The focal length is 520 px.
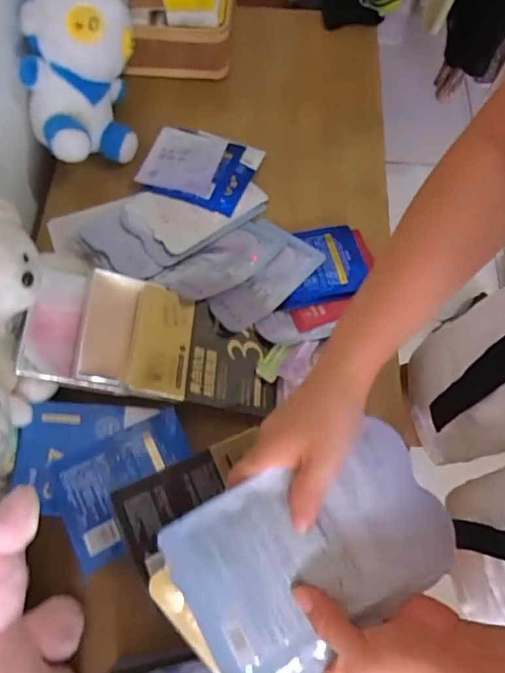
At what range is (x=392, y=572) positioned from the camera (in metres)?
0.40

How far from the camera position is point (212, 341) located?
62.4 cm

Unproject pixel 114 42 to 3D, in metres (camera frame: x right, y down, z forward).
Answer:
(-0.188, -0.402, 0.677)

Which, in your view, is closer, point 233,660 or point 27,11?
point 233,660

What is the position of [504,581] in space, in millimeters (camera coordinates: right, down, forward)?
(252, 245, 559)

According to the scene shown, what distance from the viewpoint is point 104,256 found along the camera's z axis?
68.2cm

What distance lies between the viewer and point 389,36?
3.969 feet

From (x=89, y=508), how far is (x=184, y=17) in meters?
0.71

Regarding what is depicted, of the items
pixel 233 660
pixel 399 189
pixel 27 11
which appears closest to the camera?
pixel 233 660

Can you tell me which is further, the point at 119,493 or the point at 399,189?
the point at 399,189

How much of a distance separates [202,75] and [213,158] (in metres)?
0.18

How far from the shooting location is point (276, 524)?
393mm

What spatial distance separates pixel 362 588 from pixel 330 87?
0.73m

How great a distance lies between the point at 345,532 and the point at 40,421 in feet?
1.19

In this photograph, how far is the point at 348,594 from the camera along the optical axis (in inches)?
15.51

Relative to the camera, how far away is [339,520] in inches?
15.74

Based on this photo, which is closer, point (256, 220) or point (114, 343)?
point (114, 343)

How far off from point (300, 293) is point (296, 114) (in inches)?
13.98

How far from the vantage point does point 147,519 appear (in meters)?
0.55

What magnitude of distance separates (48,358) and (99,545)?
0.20m

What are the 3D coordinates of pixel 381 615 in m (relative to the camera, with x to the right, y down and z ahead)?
(0.092, 0.200, 0.396)

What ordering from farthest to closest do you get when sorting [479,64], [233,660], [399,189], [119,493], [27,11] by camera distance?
[399,189], [479,64], [27,11], [119,493], [233,660]

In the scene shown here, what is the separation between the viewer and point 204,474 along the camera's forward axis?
1.904 feet
